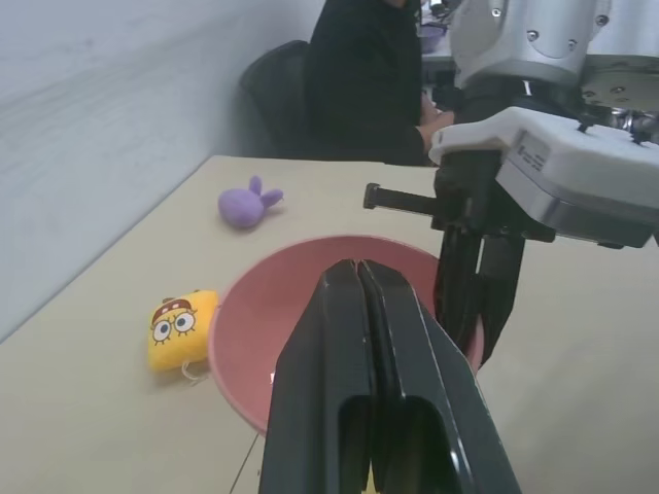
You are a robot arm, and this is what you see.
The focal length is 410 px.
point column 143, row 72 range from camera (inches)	26
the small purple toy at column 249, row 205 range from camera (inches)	23
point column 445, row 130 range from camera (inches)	7
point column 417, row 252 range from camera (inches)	9
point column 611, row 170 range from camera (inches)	4
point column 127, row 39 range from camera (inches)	24
